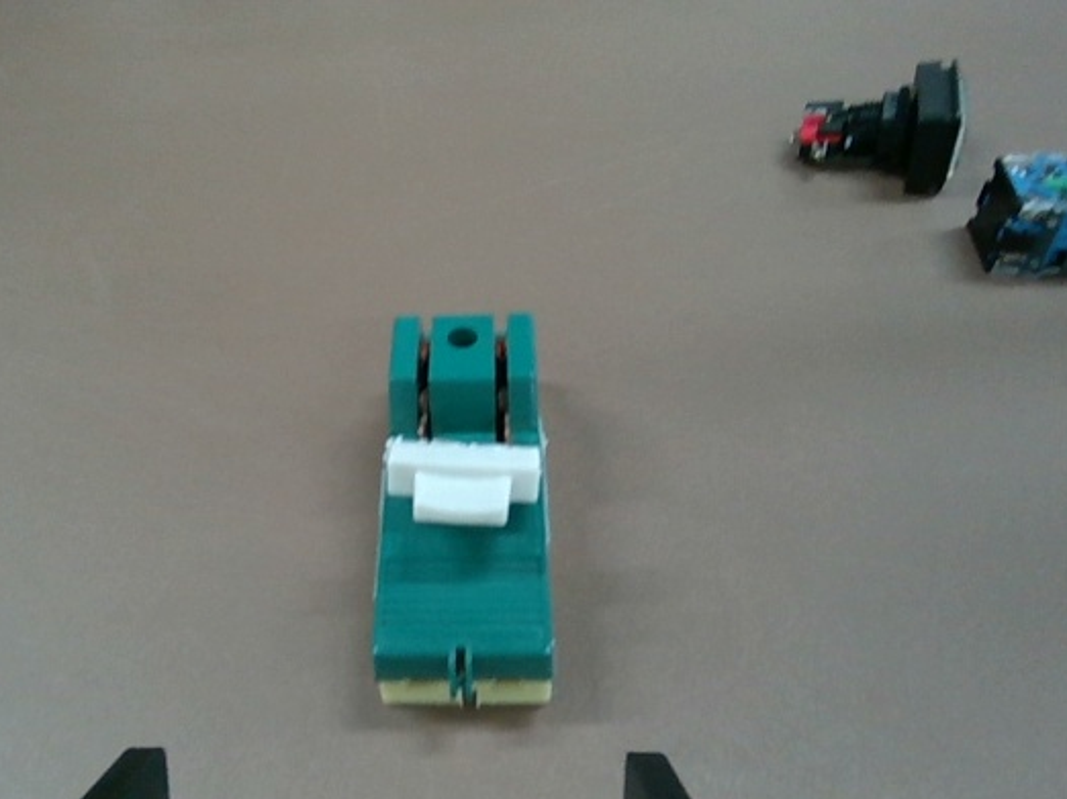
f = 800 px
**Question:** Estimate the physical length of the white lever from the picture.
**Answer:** Roughly 37 millimetres.

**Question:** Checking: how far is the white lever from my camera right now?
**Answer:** Roughly 190 millimetres.

